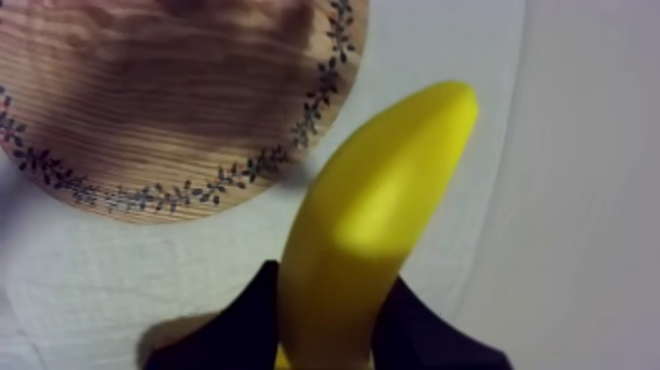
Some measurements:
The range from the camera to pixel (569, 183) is 368 millimeters.
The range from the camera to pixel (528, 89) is 386 millimeters.
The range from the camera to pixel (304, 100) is 286 millimeters.
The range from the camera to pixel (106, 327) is 286 millimeters.
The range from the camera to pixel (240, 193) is 287 millimeters.
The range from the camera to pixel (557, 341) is 393 millimeters.
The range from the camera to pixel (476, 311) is 492 millimeters.
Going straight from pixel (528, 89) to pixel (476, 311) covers 306 millimeters.
